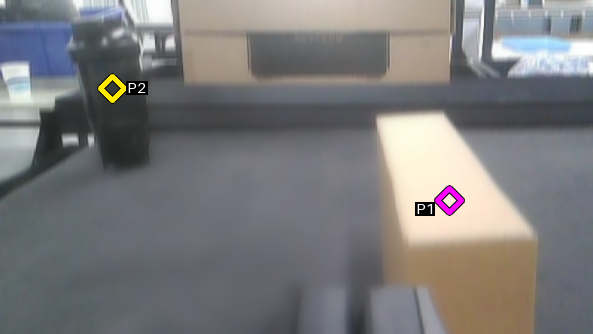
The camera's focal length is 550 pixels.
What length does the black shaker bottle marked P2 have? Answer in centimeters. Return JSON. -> {"answer_cm": 19.9}
